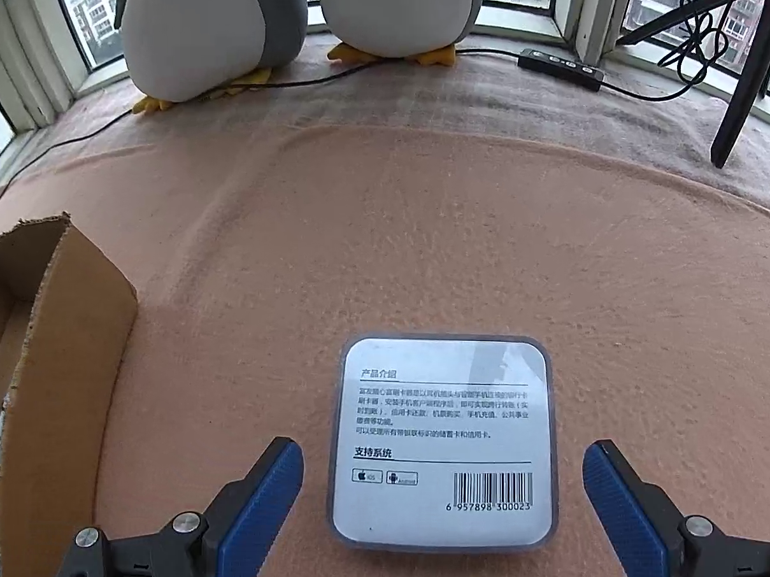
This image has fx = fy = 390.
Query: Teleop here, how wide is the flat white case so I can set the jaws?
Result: roughly 6.8 centimetres
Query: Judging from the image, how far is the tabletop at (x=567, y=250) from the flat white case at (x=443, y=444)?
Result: Best guess: 11.1 centimetres.
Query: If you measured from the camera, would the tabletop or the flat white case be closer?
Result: The flat white case is nearer.
